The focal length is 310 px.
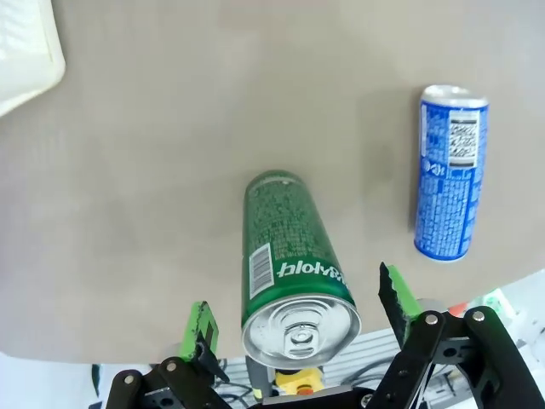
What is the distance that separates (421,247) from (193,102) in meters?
0.208

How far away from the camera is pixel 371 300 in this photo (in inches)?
12.21

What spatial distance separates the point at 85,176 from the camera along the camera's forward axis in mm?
220

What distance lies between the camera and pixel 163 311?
30.2 cm

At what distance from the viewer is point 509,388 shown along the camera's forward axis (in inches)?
2.33

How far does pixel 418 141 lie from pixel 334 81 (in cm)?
8.4

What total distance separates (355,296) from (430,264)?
3.40 inches

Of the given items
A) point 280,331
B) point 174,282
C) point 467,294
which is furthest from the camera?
point 467,294

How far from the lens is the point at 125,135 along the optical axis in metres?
0.207

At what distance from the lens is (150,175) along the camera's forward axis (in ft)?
0.735

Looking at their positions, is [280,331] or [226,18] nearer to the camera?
[280,331]

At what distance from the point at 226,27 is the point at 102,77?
0.095m

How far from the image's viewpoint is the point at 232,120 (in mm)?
208

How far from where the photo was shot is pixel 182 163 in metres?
0.221

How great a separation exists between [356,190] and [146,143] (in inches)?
6.52

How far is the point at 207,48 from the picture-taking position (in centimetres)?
18.1

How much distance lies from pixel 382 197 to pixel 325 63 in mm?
118

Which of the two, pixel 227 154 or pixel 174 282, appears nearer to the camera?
pixel 227 154

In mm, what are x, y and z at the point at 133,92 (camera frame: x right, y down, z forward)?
(-98, -82, 191)

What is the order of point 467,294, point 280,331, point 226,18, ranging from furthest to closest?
point 467,294, point 226,18, point 280,331

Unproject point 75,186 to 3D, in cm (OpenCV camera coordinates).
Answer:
(-16.7, -2.0, 22.3)

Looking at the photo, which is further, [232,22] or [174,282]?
[174,282]

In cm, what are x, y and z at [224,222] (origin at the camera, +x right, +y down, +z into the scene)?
(-4.0, 1.1, 25.0)
